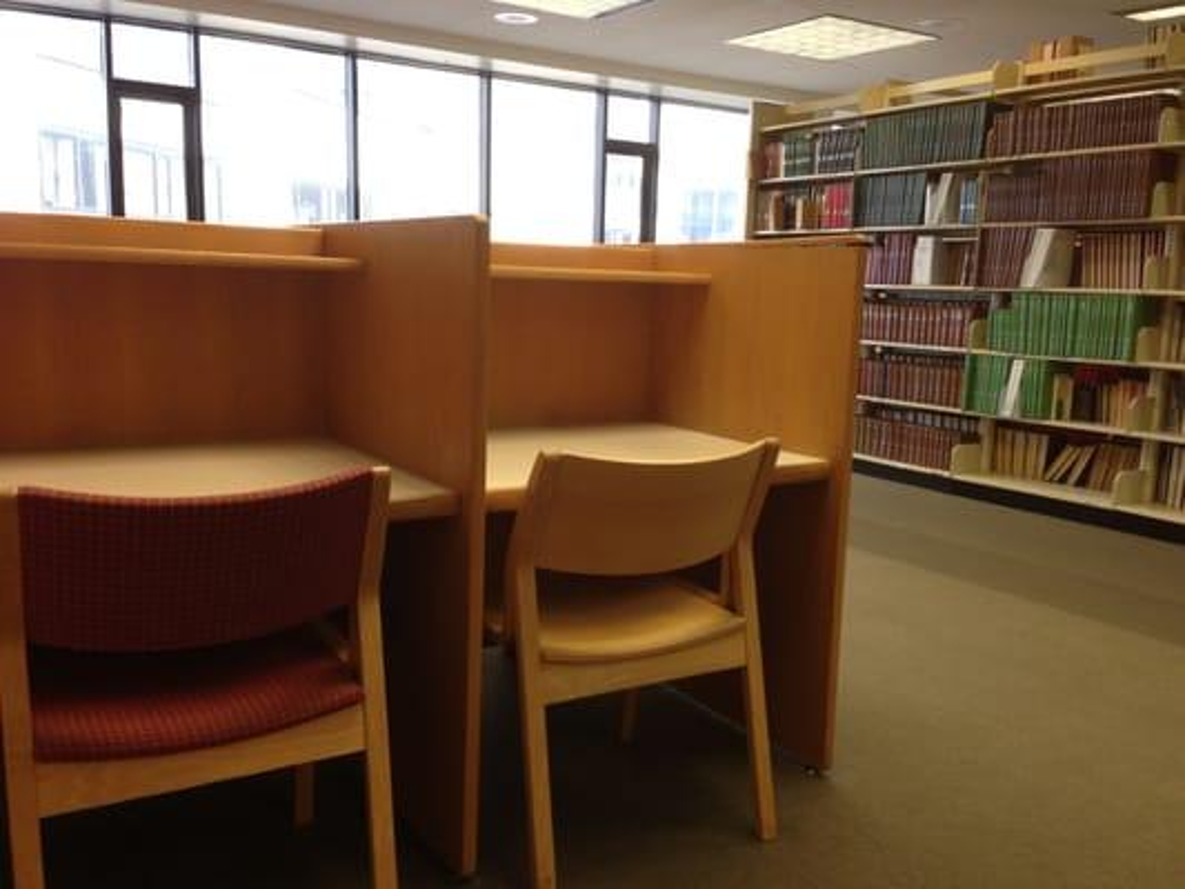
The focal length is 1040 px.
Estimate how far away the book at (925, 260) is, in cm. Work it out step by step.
Edges: (929, 235), (925, 286)
Actual span: about 26.2 cm
Apparent span = sqrt((929 - 925)^2 + (286 - 235)^2) = 51 px
Depth = focal length * actual span / apparent span = 1040 * 26.2 / 51 = 534.3 cm
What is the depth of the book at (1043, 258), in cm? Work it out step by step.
Edges: (1046, 228), (1046, 288)
Actual span: about 26.9 cm
Apparent span = 288 - 228 = 60 px
Depth = focal length * actual span / apparent span = 1040 * 26.9 / 60 = 466.3 cm
